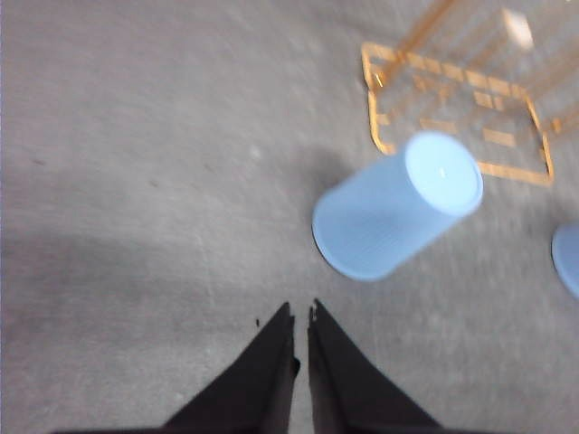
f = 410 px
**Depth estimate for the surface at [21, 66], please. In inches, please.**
Relative to the camera, the surface at [21, 66] sits at a depth of 11.8 inches.

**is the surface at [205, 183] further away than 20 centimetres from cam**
yes

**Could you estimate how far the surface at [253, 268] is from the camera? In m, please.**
The surface at [253, 268] lies at roughly 0.304 metres from the camera.

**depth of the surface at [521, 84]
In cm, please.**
The depth of the surface at [521, 84] is 52.4 centimetres.

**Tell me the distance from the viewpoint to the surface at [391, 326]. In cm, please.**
From where the picture was taken, the surface at [391, 326] is about 32.6 centimetres away.

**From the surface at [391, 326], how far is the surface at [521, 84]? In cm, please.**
The surface at [521, 84] lies at a distance from the surface at [391, 326] of about 38.4 centimetres.

